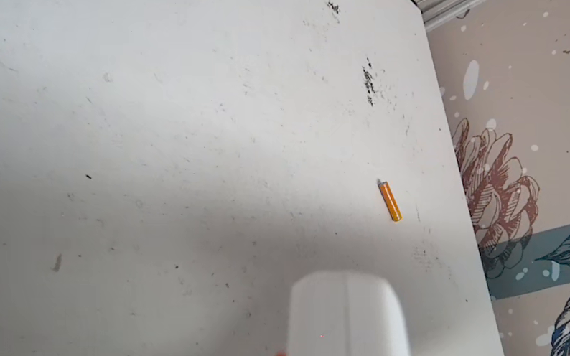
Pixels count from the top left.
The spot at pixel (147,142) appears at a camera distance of 0.30 metres.
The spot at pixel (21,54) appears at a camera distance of 0.26 metres.
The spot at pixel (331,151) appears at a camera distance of 0.47 metres.
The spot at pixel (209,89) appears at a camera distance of 0.36 metres.
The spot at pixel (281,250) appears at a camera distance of 0.36 metres.
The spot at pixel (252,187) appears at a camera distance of 0.36 metres.
